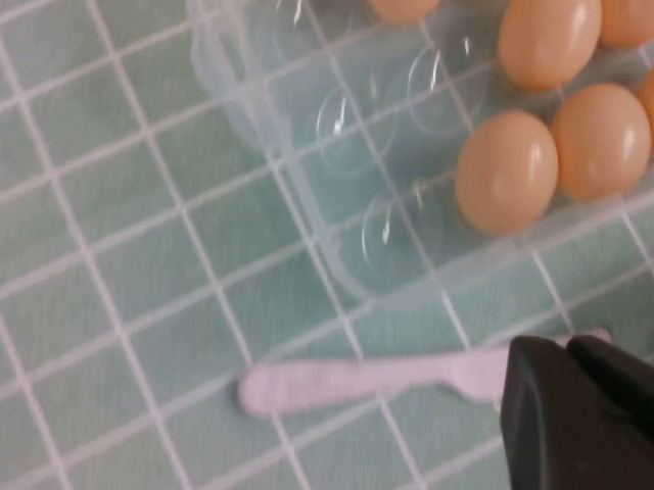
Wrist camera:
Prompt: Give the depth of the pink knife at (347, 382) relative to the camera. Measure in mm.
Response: About 340 mm.

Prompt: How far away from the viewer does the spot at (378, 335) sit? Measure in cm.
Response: About 34.3 cm.

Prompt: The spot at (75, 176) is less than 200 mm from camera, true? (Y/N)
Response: N.

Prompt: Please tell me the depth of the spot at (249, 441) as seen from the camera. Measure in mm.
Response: About 336 mm.

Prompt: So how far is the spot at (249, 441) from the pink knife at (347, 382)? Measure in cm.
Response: About 6.1 cm.

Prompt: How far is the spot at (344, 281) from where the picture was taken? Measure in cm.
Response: About 34.6 cm.

